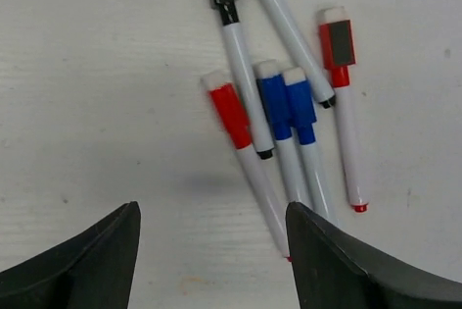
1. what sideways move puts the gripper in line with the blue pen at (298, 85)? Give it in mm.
right: 44 millimeters
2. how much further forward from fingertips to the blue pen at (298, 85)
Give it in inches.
~2.7 inches
